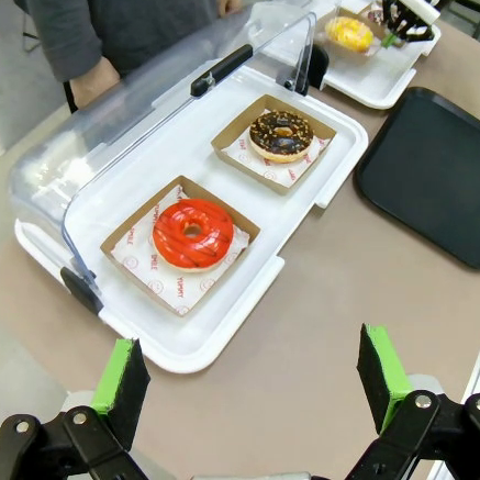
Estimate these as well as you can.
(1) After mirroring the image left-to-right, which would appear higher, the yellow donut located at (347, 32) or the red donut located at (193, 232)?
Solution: the yellow donut
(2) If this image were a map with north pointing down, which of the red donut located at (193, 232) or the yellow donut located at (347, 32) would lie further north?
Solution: the red donut
